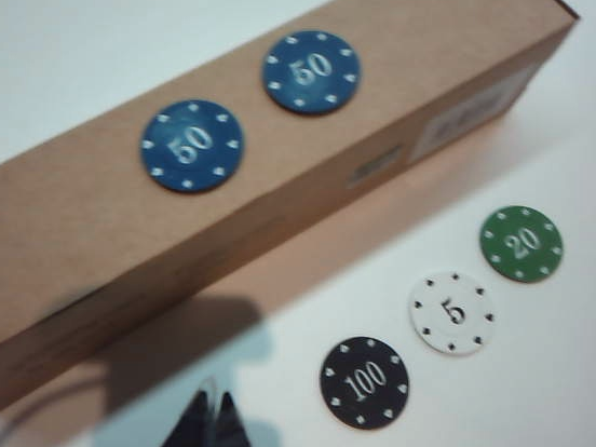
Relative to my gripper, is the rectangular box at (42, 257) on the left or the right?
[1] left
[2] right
1
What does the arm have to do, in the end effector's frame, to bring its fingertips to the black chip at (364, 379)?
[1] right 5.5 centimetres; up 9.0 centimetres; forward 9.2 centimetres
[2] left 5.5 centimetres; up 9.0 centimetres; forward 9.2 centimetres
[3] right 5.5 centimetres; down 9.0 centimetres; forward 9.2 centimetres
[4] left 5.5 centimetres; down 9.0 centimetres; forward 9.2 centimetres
3
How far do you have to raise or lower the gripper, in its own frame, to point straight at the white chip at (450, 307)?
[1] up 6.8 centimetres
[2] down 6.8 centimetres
2
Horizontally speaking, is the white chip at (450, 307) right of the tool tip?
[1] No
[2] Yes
2
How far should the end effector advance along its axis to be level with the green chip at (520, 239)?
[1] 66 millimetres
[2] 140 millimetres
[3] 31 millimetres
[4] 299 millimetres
2
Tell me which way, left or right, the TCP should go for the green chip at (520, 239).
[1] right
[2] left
1
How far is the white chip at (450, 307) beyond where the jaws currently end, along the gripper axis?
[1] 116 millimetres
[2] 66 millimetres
1
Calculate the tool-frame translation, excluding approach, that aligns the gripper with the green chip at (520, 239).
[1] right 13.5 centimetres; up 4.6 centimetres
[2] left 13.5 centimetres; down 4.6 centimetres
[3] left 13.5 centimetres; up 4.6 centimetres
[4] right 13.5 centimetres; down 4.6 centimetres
4
